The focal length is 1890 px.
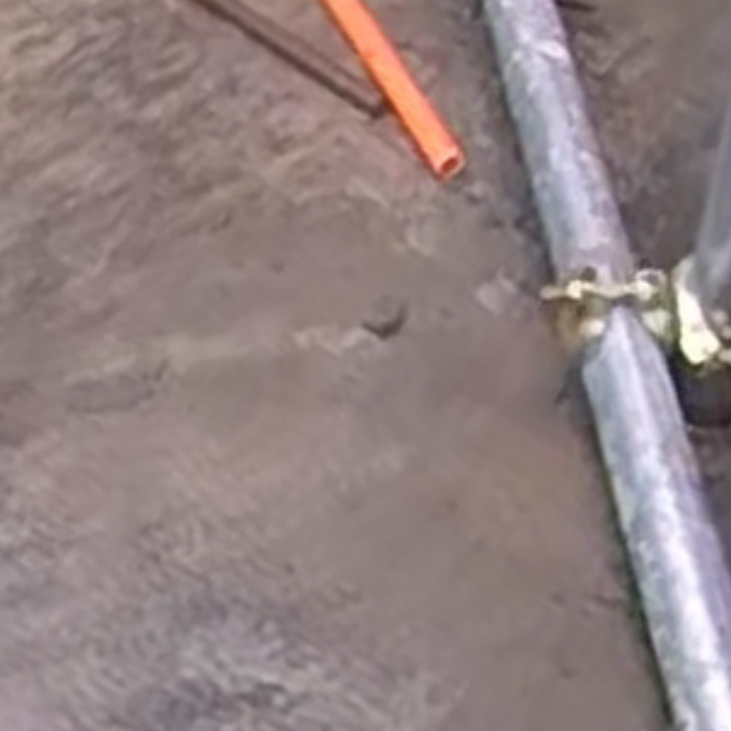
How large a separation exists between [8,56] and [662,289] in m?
0.526

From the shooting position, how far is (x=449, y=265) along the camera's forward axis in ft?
4.029

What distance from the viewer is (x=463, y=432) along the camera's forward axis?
3.707 ft

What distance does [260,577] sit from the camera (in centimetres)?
105.6

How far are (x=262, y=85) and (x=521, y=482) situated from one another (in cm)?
38.4

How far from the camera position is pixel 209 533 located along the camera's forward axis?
3.514 ft

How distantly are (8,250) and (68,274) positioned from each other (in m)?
0.049

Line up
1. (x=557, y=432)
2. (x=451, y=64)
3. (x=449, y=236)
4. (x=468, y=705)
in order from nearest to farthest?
(x=468, y=705)
(x=557, y=432)
(x=449, y=236)
(x=451, y=64)

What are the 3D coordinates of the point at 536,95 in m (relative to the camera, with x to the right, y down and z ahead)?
(0.111, -0.175, 1.220)

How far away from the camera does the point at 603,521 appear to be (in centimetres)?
107.1

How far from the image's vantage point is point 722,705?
2.938 feet

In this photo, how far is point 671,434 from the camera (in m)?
1.016

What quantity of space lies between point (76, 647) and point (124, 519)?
3.48 inches

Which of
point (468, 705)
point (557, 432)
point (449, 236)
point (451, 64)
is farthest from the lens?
point (451, 64)

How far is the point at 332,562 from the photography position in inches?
41.97

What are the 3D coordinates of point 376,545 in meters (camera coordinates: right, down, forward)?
(0.006, 0.102, 1.072)

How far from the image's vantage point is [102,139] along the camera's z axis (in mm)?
1288

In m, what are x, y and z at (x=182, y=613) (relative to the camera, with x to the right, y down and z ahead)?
(-0.099, 0.134, 1.033)

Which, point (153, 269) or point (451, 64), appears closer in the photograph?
point (153, 269)

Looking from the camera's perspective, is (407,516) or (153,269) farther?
(153,269)

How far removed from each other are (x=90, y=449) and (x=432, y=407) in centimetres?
20.4

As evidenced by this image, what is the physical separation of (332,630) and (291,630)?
0.073ft

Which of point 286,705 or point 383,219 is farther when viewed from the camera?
point 383,219
